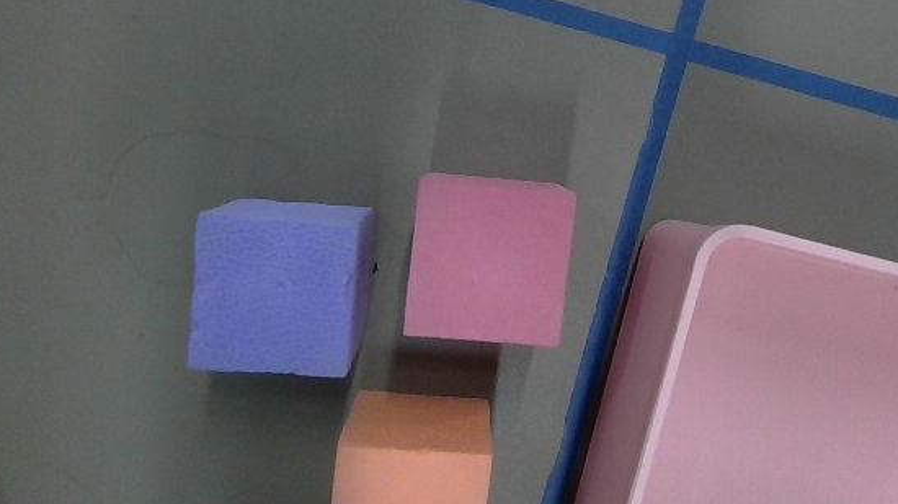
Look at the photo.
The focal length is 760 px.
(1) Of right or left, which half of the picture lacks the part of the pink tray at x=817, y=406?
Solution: left
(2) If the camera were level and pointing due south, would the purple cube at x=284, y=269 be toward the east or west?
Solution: east
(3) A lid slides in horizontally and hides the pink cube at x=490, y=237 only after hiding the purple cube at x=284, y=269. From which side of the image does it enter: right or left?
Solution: left
